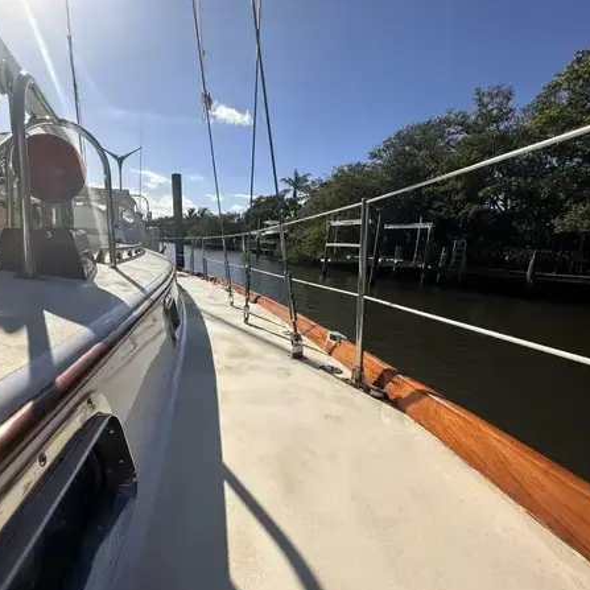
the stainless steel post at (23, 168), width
3 centimetres.
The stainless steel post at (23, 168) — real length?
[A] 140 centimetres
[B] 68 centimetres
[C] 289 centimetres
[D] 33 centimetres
B
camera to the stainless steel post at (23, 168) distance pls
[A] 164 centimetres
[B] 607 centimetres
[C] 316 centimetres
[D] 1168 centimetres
A
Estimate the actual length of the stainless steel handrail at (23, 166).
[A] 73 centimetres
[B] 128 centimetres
A
